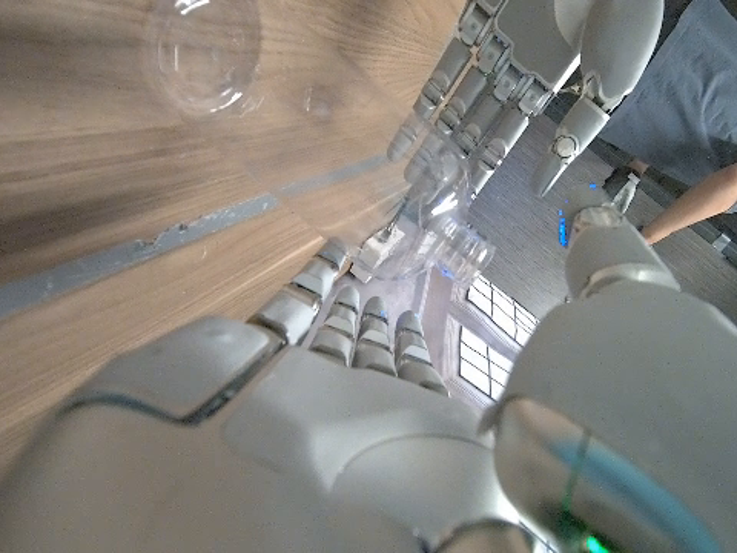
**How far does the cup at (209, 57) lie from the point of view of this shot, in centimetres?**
Depth: 18.2 centimetres.

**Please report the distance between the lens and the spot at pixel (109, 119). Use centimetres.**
Approximately 16.2 centimetres.

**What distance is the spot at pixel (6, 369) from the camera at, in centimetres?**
Maybe 19.6 centimetres.

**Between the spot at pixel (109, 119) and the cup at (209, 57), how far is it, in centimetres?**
Roughly 5.3 centimetres.

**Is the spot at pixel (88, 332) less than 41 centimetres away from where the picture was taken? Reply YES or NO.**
YES

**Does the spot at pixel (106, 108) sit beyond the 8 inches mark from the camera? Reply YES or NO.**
NO

